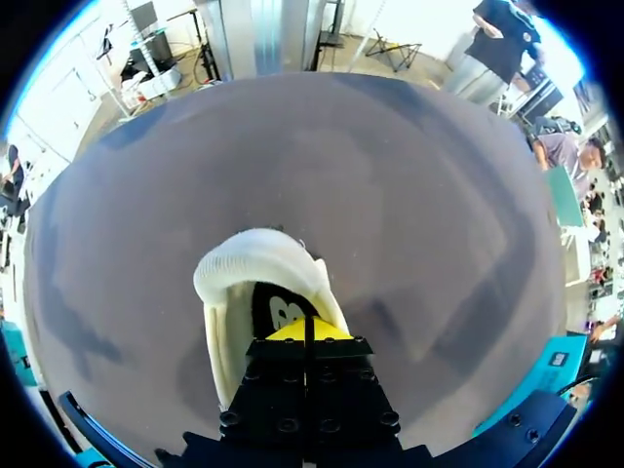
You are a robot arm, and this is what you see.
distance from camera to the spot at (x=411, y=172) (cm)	22
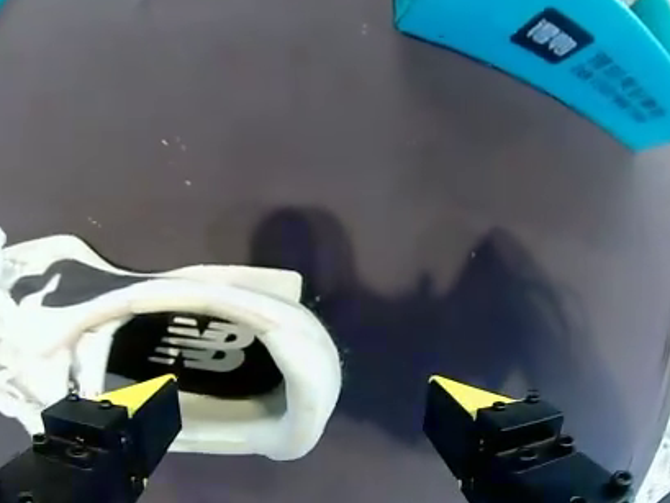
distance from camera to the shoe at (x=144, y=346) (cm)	16
